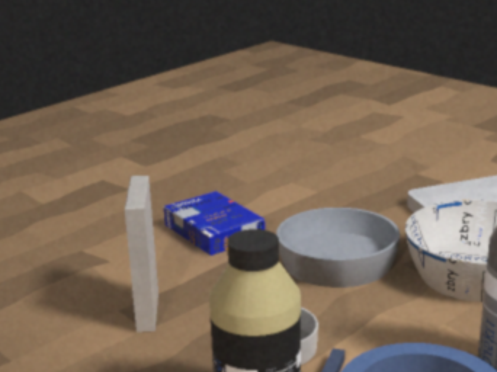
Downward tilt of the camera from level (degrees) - 22 deg
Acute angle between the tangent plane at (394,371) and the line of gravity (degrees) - 0 deg
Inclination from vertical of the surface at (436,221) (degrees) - 16 deg
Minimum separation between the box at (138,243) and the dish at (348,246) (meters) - 0.101 meters
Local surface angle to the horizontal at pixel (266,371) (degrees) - 90 deg
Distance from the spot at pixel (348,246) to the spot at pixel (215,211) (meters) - 0.122 meters
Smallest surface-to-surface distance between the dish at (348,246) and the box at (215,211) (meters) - 0.027 meters
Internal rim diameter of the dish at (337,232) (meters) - 0.093 meters
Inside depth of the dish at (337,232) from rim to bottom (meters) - 0.021 meters
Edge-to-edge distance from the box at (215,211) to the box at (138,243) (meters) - 0.072 meters
